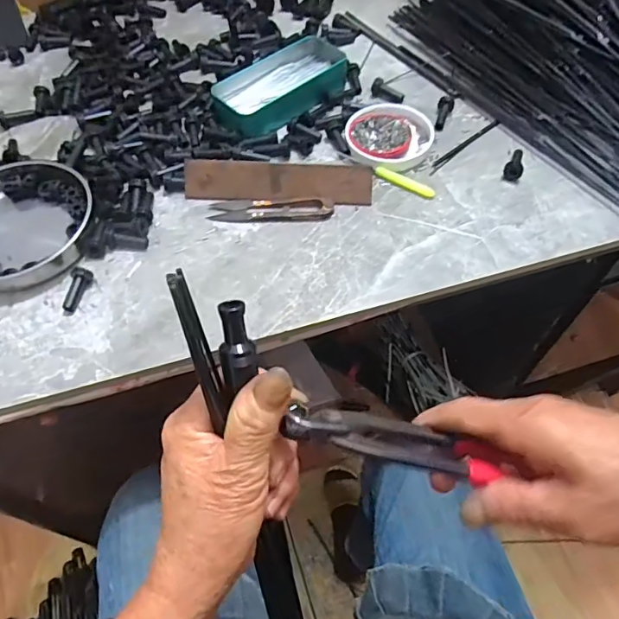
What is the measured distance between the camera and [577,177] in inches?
19.92

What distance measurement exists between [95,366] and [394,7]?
62.0cm

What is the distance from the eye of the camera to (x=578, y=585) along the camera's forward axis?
1.004m

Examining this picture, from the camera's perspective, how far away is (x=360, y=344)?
1259 millimetres

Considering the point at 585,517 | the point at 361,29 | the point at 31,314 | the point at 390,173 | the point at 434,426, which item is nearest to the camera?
the point at 585,517

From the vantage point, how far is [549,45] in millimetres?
569

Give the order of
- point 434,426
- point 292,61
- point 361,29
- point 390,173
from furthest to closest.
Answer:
point 361,29
point 292,61
point 390,173
point 434,426

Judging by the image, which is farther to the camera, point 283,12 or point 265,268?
point 283,12

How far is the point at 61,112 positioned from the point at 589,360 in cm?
124.4

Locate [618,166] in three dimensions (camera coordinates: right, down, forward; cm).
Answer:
(30.6, -14.2, 50.1)

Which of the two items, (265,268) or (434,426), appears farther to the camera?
(265,268)

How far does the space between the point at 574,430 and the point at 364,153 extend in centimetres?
36.3

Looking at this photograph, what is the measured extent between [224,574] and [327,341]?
1028mm

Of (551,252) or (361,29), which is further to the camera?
(361,29)

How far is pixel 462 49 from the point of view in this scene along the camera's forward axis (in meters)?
0.618

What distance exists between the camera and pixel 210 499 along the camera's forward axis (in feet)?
0.793

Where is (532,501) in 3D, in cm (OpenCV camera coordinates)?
(10.6, 9.1, 24.0)

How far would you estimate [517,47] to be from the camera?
587mm

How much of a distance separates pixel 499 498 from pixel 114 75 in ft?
2.001

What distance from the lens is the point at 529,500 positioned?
0.241m

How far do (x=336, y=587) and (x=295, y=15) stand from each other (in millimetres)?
1025

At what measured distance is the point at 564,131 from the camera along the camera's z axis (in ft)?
1.744

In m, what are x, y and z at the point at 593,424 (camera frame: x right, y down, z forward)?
(0.132, 0.054, 0.236)
